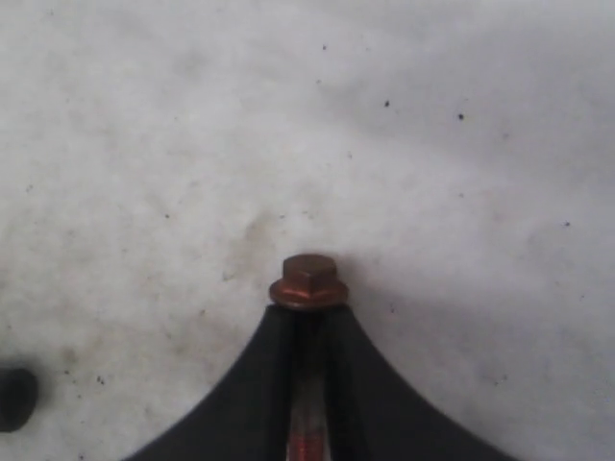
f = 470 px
Q: Does the copper bolt located at 307,280 fit in 3 cm of space side to side?
A) No
B) Yes
A: B
